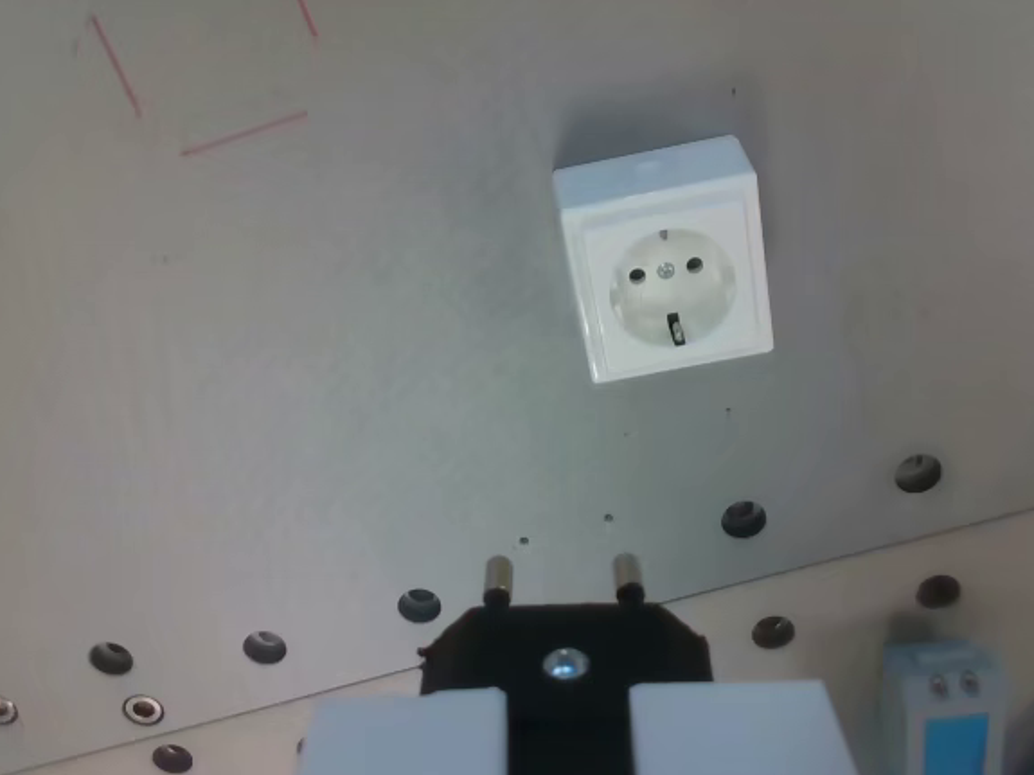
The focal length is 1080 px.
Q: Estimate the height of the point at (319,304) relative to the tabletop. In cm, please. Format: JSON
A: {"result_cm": 0.0}
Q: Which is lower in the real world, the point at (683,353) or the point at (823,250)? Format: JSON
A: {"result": "point at (823,250)"}
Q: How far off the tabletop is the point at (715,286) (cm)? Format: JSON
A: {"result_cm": 4.0}
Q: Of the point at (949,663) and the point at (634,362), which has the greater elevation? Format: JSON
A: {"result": "point at (634,362)"}
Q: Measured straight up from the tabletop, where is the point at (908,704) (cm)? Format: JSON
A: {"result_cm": 3.6}
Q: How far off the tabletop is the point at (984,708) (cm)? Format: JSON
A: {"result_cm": 3.9}
